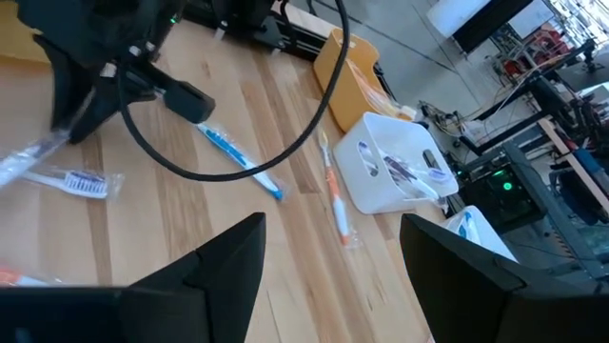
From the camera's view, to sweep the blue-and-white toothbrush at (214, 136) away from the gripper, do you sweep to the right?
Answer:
no
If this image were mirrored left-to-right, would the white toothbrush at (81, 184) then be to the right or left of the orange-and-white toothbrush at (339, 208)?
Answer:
right
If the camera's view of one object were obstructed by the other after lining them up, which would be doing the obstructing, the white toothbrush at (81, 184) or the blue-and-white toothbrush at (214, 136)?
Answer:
the white toothbrush
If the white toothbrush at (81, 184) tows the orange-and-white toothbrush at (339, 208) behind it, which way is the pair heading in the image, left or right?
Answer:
left
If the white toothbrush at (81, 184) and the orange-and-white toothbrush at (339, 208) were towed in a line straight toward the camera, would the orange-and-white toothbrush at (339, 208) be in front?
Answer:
no
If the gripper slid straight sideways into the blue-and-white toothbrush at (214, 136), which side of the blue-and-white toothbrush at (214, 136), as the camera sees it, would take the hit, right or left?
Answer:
right
